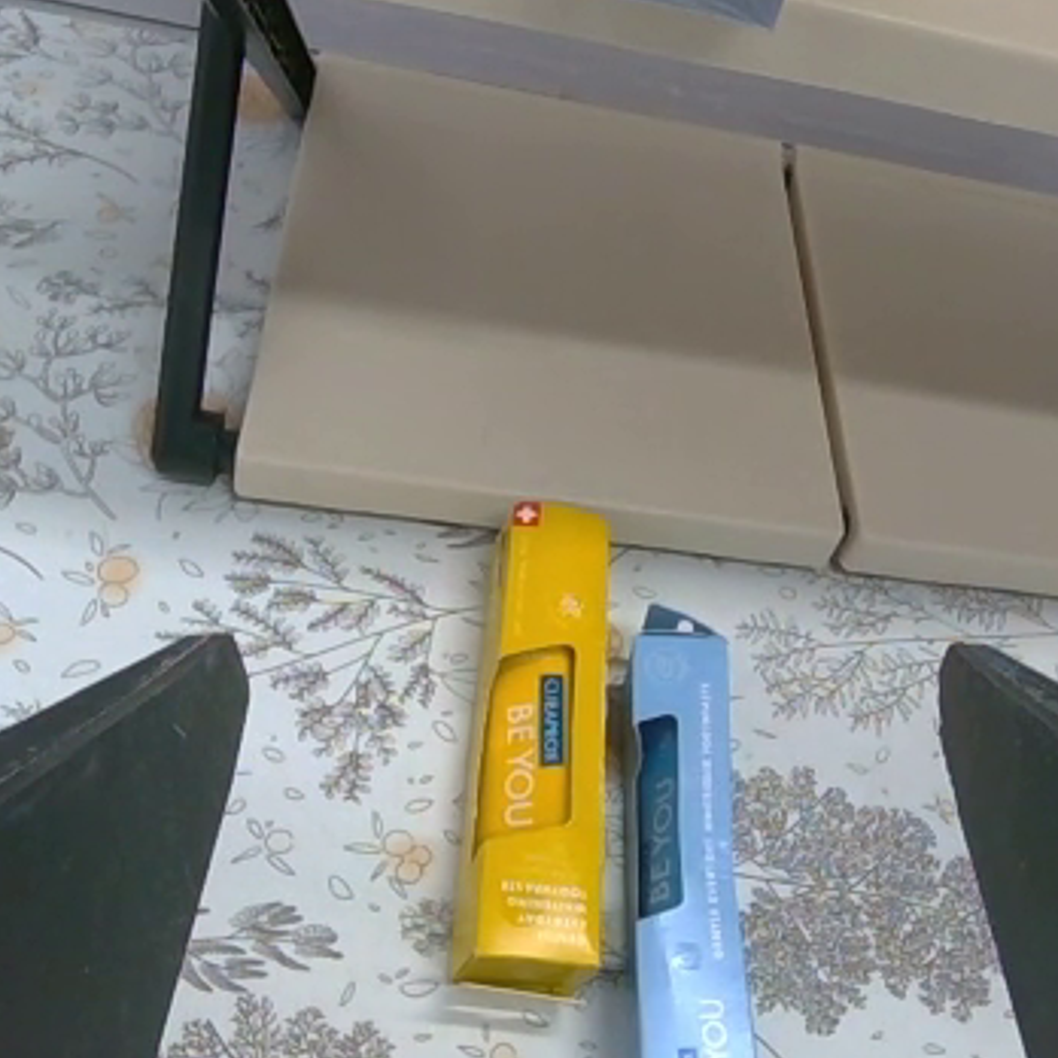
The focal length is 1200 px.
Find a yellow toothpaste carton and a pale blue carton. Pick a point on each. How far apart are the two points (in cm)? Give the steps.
Yellow toothpaste carton: at (533, 877), depth ≈ 34.7 cm
Pale blue carton: at (694, 998), depth ≈ 33.4 cm
Offset in the image plane ≈ 5.5 cm
Depth offset = 34.7 - 33.4 = 1.3 cm
Distance = √(offset in the image plane² + depth offset²) = √(5.5² + 1.3²) = 5.7 cm
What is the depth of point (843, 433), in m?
0.49
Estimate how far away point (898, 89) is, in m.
0.29
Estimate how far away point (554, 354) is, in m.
0.48
